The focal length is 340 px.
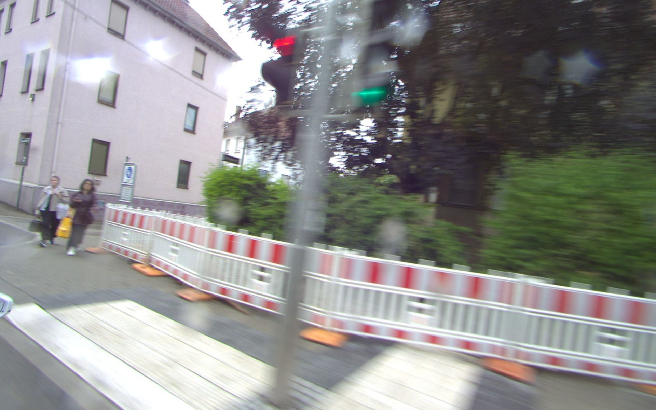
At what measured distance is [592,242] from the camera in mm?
4245

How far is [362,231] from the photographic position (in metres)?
5.97

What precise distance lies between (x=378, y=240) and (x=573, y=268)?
2.77m

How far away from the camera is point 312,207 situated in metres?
2.52

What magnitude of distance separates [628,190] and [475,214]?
619cm

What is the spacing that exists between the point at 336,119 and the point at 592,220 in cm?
376

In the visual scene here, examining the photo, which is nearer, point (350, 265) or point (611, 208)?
point (350, 265)

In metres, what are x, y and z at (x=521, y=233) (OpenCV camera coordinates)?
(2.63, 0.25, 4.62)

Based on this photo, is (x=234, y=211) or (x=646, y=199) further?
(x=234, y=211)

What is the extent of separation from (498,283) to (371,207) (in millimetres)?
2506

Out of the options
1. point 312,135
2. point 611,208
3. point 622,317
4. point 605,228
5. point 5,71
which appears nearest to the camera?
point 312,135

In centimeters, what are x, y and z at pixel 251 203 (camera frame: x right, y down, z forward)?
(-184, -25, 794)

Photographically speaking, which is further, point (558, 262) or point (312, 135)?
point (558, 262)

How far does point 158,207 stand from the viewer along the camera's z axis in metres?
18.5

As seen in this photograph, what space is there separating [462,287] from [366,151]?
682 centimetres

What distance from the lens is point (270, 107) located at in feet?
8.62

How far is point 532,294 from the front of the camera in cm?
383

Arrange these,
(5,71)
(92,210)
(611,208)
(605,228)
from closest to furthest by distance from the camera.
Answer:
(605,228) < (611,208) < (92,210) < (5,71)

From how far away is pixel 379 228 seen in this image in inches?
227

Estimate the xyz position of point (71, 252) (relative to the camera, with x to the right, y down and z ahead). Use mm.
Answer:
(-5352, 768, 6990)

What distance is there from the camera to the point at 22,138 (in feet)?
50.7

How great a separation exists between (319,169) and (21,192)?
17585mm

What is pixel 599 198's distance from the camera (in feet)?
14.6
